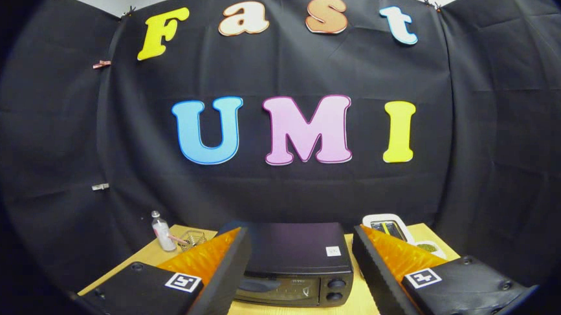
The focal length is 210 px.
- is the camera less than 2.1 m away from the spot at pixel (294, 199)
- Yes.
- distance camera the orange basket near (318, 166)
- Not in this picture.
- Is there an oven in this image?
- Yes.
